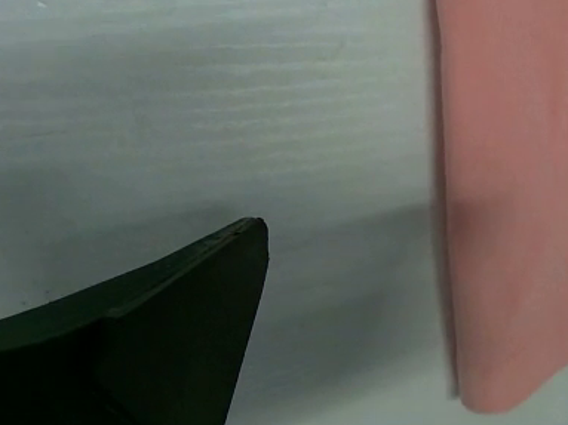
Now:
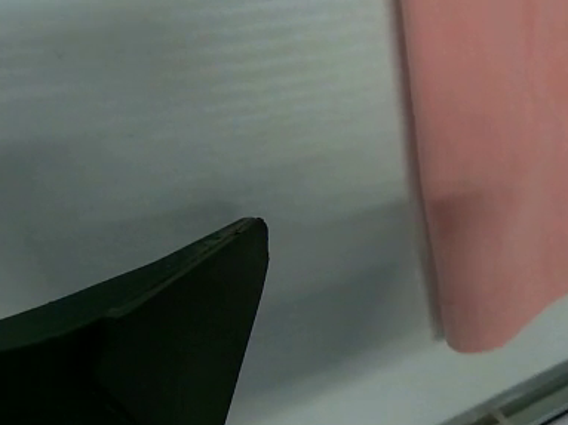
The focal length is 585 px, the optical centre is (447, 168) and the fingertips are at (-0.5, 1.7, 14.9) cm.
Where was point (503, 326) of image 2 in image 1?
[515, 390]
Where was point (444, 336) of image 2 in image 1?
[459, 395]
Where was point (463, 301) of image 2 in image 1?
[479, 363]
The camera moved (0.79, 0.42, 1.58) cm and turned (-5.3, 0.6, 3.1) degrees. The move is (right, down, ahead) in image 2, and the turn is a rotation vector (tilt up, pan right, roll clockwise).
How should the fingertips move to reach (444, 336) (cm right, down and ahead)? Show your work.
Same point in image 1: (459, 395)
Lens distortion: small
With the camera's turn undone = (459, 395) rotated by (5.3, -0.6, -3.1) degrees = (463, 334)
Parallax in x = 463 - 444 = 19 px
Pixels from centre = 463 - 447 = 16 px
Depth = (focal length × move right - pixels from centre × move ahead) / parallax = (585 × 0.79 - 16 × 1.58) / 19 = (462.15 - 25.28) / 19 = 436.87 / 19 = 23.0 cm
Right of the camera = (x - centre x) × depth / focal length = (444 - 447) × 23.0 / 585 = -0.1 cm
Down from the camera = (y - centre y) × depth / focal length = (336 - 168) × 23.0 / 585 = 6.6 cm
From the fingertips = (right, down, depth) - fingertips = (-0.1, 6.6, 23.0) - (-0.5, 1.7, 14.9) = (0.4, 4.9, 8.1) cm
Between the fingers? no
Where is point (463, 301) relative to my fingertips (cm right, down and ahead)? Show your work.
Same point in image 1: (479, 363)
Lens distortion: small
With the camera's turn undone = (479, 363) rotated by (5.3, -0.6, -3.1) degrees = (481, 303)
Parallax in x = 481 - 463 = 18 px
Pixels from centre = 481 - 447 = 34 px
Depth = (focal length × move right - pixels from centre × move ahead) / parallax = (585 × 0.79 - 34 × 1.58) / 18 = (462.15 - 53.72) / 18 = 408.43 / 18 = 22.7 cm
Right of the camera = (x - centre x) × depth / focal length = (463 - 447) × 22.7 / 585 = 0.6 cm
Down from the camera = (y - centre y) × depth / focal length = (301 - 168) × 22.7 / 585 = 5.2 cm
From the fingertips = (right, down, depth) - fingertips = (0.6, 5.2, 22.7) - (-0.5, 1.7, 14.9) = (1.1, 3.5, 7.8) cm
Between the fingers? no
